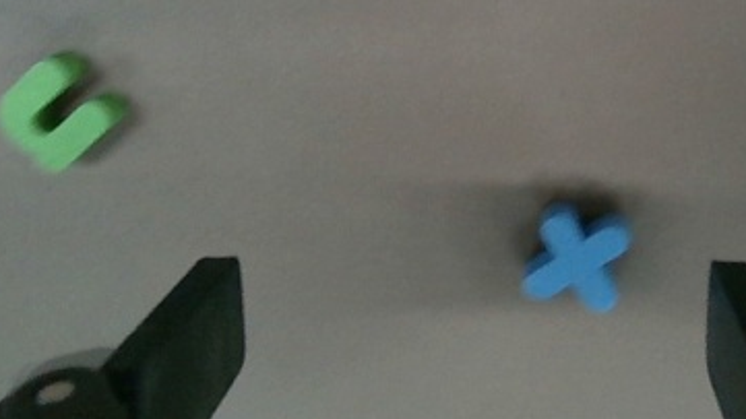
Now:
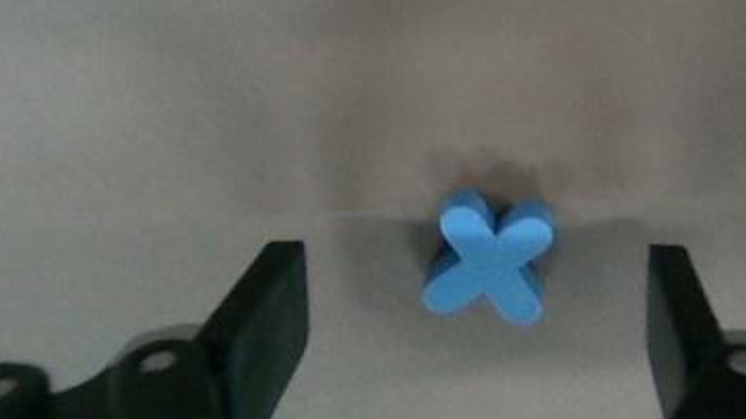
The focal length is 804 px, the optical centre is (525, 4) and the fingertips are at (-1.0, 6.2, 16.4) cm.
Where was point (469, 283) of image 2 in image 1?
[561, 274]
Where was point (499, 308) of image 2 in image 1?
[583, 295]
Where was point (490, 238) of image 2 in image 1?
[578, 239]
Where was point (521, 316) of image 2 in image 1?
[600, 303]
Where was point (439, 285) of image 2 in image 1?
[537, 276]
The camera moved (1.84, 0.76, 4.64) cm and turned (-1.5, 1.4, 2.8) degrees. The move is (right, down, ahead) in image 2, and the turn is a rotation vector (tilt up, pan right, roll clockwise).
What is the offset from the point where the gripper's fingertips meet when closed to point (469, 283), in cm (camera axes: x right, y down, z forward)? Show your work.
Match in image 1: (561, 274)
Lens distortion: small
Without the rotation = (561, 274) rotated by (1.5, -1.4, -2.8) degrees = (554, 249)
Parallax in x = 554 - 469 = 85 px
Pixels from centre = 554 - 525 = 29 px
Depth = (focal length * move right - pixels from centre * move ahead) / parallax = (804 * 1.84 - 29 * 4.64) / 85 = (1479.36 - 134.56) / 85 = 1344.8 / 85 = 15.8 cm
Right of the camera = (x - centre x) * depth / focal length = (469 - 525) * 15.8 / 804 = -1.1 cm
Down from the camera = (y - centre y) * depth / focal length = (283 - 4) * 15.8 / 804 = 5.5 cm
From the fingertips = (right, down, depth) - fingertips = (-1.1, 5.5, 15.8) - (-1.0, 6.2, 16.4) = (-0.1, -0.7, -0.6) cm
Between the fingers? yes
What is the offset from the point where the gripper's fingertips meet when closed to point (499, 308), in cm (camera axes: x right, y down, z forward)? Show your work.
Match in image 1: (583, 295)
Lens distortion: small
Without the rotation = (583, 295) rotated by (1.5, -1.4, -2.8) degrees = (576, 268)
Parallax in x = 576 - 499 = 77 px
Pixels from centre = 576 - 525 = 51 px
Depth = (focal length * move right - pixels from centre * move ahead) / parallax = (804 * 1.84 - 51 * 4.64) / 77 = (1479.36 - 236.64) / 77 = 1242.72 / 77 = 16.1 cm
Right of the camera = (x - centre x) * depth / focal length = (499 - 525) * 16.1 / 804 = -0.5 cm
Down from the camera = (y - centre y) * depth / focal length = (308 - 4) * 16.1 / 804 = 6.1 cm
From the fingertips = (right, down, depth) - fingertips = (-0.5, 6.1, 16.1) - (-1.0, 6.2, 16.4) = (0.5, -0.1, -0.3) cm
Between the fingers? yes
